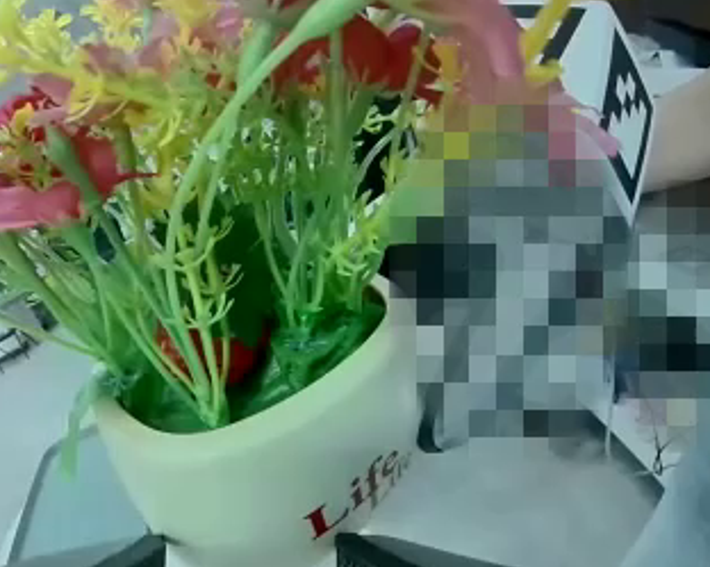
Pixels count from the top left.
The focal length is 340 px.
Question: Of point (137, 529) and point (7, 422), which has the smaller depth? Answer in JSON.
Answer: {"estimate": "point (137, 529)"}

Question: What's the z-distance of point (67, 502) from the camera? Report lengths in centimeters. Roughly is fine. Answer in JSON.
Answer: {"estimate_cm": 32}

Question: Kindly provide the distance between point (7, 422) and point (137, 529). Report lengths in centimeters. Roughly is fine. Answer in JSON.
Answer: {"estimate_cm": 300}

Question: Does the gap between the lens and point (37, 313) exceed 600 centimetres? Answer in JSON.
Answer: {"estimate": false}

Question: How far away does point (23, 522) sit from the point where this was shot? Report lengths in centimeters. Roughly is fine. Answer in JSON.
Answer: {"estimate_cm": 27}

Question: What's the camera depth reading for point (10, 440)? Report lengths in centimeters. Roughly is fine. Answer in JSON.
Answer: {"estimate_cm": 149}

